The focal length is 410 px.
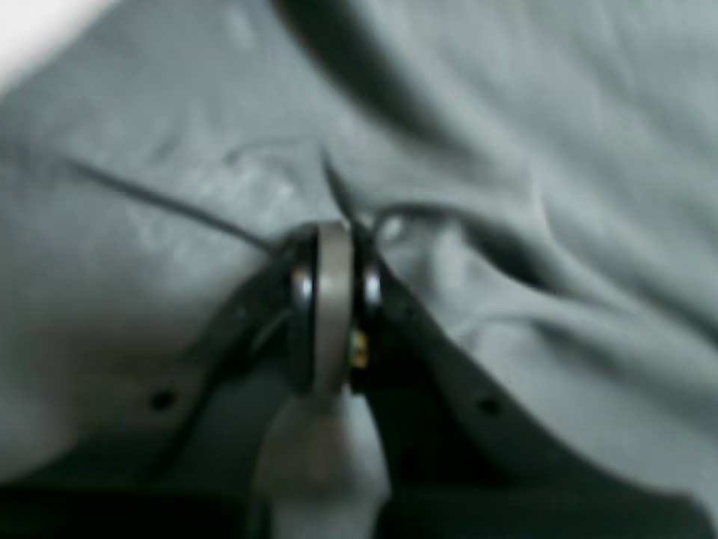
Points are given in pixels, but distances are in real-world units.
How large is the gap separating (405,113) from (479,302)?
0.062 m

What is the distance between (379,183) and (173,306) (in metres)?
0.074

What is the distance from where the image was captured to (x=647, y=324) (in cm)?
14.4

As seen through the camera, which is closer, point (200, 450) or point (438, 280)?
point (200, 450)

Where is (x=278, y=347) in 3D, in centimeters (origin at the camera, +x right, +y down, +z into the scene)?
(-1.8, 1.7, 8.7)

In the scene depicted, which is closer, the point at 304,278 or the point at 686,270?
the point at 304,278

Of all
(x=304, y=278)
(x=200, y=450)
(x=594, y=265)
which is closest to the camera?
(x=200, y=450)

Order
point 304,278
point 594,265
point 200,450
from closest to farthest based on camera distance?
1. point 200,450
2. point 304,278
3. point 594,265

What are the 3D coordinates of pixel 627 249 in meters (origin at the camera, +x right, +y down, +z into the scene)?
(0.087, -0.006, 0.140)

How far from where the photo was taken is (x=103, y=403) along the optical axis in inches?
4.78

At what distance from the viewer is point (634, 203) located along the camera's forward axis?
0.459ft

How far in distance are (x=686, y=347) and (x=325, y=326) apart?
128mm

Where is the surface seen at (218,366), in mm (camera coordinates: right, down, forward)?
(-25, 17, 70)

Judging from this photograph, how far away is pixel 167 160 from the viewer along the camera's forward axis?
0.387 feet

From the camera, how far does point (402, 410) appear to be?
81 millimetres

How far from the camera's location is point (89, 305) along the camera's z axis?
0.387 feet

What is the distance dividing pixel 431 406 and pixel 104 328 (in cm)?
10.3

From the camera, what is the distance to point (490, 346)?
0.134 m

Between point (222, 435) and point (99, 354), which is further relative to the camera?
point (99, 354)

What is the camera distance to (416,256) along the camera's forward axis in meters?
0.128

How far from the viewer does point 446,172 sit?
0.431ft

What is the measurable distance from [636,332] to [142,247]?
16.3 centimetres

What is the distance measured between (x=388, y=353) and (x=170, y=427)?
0.045 metres
